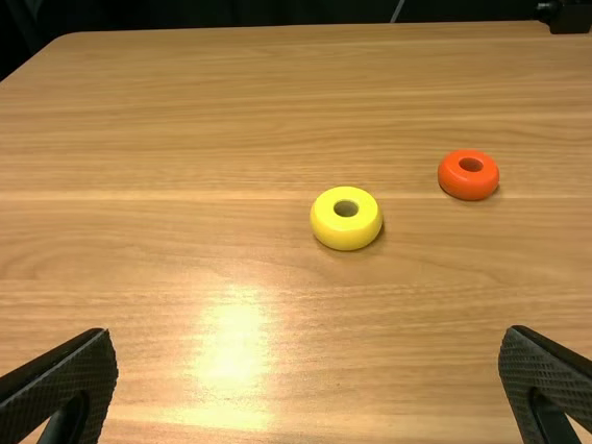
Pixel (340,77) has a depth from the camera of 446 mm.
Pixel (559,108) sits 378 mm from the camera.
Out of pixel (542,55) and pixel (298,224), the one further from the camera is pixel (542,55).
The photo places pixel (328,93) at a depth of 422 mm.
